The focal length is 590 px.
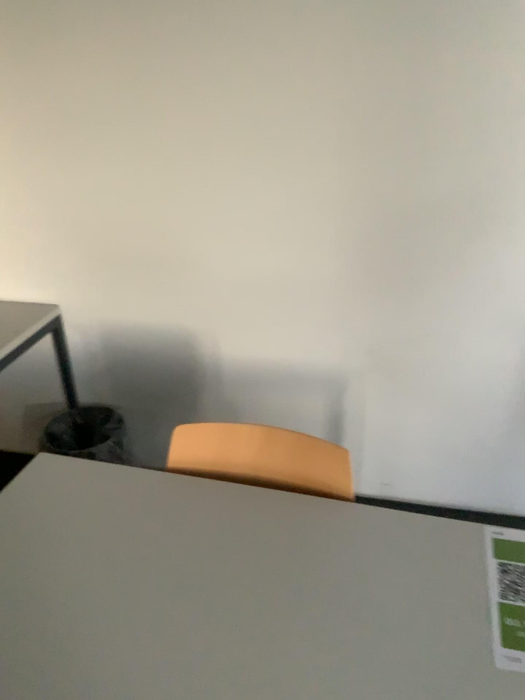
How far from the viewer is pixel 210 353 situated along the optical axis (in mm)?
2119

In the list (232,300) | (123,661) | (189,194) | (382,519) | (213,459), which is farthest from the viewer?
(232,300)

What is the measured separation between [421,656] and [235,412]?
1397mm

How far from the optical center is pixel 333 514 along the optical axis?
45.1 inches

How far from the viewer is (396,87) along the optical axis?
1.60 metres

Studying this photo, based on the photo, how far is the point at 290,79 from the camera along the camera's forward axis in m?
1.65

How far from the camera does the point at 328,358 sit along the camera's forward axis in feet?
6.63

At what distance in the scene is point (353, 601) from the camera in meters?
0.96

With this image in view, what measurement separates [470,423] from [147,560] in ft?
4.39

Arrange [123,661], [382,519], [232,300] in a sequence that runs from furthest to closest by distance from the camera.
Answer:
[232,300] > [382,519] > [123,661]

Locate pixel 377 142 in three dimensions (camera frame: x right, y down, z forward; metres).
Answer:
(0.33, -0.57, 1.67)

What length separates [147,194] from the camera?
1899 mm

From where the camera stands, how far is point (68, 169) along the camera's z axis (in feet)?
6.32

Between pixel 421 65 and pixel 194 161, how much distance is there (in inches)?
27.8

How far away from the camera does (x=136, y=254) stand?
2.01m

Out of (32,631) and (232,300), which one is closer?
(32,631)

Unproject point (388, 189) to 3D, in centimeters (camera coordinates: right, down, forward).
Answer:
(37, -45, 173)

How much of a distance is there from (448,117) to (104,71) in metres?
1.02

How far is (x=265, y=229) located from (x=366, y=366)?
1.89ft

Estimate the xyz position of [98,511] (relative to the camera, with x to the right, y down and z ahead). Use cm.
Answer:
(-32, 34, 117)

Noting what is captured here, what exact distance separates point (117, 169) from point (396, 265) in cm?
94

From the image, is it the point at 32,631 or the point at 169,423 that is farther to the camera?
the point at 169,423

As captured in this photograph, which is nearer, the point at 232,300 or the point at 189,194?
the point at 189,194
